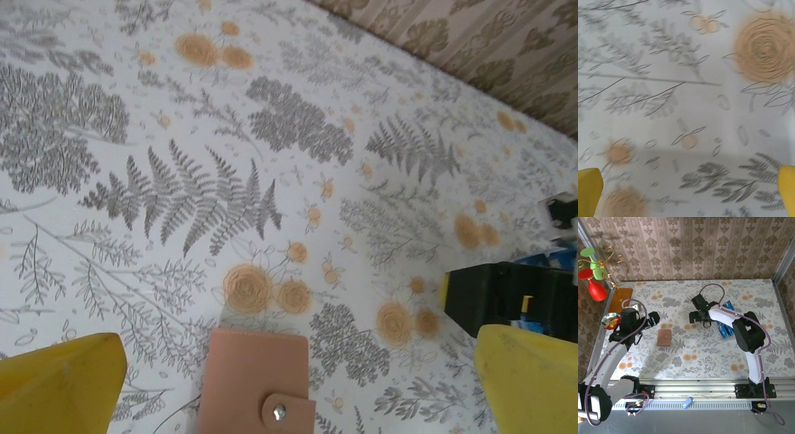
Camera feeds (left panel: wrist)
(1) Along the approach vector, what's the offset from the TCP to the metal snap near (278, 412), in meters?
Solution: Around 0.084 m to go.
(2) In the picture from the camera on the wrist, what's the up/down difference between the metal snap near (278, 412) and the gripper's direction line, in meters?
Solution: Looks like 0.147 m down.
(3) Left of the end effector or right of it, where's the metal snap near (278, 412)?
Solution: Should be left.
